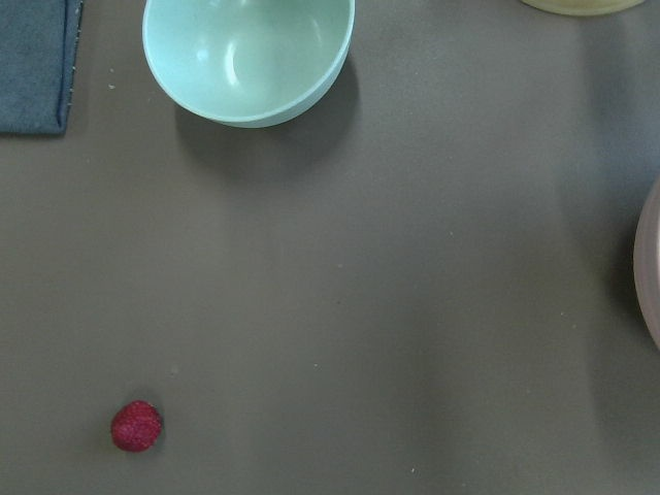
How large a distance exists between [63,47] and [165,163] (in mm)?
126

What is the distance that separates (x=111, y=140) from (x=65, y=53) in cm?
8.0

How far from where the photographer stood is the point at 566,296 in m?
0.295

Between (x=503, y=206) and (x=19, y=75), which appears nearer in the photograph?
(x=503, y=206)

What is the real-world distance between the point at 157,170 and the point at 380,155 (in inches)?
6.43

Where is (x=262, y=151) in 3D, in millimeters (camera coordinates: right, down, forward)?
(-49, -68, 339)

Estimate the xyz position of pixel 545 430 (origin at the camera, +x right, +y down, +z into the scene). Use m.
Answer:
(0.130, 0.112, 0.289)

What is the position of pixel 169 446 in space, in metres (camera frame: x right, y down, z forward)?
(-0.111, 0.137, 0.326)

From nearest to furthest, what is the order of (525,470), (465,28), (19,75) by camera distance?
(525,470) < (465,28) < (19,75)

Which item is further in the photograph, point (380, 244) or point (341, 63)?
point (380, 244)

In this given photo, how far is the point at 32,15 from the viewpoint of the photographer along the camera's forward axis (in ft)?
1.214

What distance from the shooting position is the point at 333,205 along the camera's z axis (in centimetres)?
32.6

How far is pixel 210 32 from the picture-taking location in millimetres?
333

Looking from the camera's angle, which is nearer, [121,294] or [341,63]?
[341,63]

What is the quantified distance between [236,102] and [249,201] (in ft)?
0.226

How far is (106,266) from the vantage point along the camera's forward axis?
1.143ft

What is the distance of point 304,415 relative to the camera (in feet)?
1.028

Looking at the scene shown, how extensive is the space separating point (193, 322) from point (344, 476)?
0.144m

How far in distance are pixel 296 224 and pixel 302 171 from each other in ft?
0.122

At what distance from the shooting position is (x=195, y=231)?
340 mm

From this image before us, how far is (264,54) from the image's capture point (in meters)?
0.338

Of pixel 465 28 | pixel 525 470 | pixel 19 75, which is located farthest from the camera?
pixel 19 75

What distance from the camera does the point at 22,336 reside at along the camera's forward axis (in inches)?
13.91
